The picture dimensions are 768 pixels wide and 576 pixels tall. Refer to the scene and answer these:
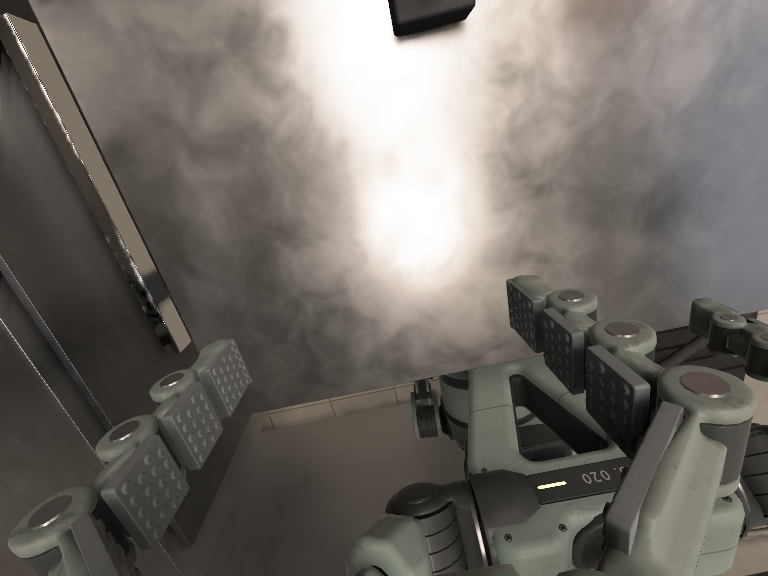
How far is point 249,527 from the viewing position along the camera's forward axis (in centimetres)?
114.7

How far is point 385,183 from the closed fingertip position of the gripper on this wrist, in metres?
0.26

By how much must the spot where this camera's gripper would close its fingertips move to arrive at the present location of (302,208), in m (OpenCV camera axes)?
(-0.086, -0.107, 0.232)

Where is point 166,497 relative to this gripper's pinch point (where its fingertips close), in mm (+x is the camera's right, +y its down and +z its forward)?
(-56, 39, -54)

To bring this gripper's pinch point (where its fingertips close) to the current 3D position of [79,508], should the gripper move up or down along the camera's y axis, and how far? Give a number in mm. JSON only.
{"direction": "down", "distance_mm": 30}

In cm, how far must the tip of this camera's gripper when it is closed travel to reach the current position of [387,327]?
29.2

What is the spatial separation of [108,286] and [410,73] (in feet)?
2.10

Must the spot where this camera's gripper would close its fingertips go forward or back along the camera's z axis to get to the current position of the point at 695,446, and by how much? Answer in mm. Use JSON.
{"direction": "back", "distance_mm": 84}

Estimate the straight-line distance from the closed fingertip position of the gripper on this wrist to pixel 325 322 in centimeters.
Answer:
29.3

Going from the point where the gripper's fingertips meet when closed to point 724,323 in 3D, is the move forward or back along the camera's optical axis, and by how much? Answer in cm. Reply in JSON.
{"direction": "forward", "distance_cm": 5.3}

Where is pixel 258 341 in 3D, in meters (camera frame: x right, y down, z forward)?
(-0.160, 0.068, 0.439)

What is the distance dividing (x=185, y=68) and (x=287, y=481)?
53.03 inches

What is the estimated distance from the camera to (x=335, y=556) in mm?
1004

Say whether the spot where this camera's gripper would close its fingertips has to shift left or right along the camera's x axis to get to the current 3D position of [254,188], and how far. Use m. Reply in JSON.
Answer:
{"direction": "left", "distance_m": 0.135}

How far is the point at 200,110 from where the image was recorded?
1.122 feet

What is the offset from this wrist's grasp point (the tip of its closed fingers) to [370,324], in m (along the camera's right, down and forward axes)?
(-0.013, 0.028, 0.287)

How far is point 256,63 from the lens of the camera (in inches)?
12.97

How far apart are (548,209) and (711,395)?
0.36 m

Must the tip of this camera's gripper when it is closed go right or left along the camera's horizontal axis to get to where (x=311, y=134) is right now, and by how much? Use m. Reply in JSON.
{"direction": "left", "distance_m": 0.070}

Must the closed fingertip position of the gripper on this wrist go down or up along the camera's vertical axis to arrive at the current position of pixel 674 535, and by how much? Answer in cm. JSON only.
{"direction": "down", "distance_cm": 2.0}
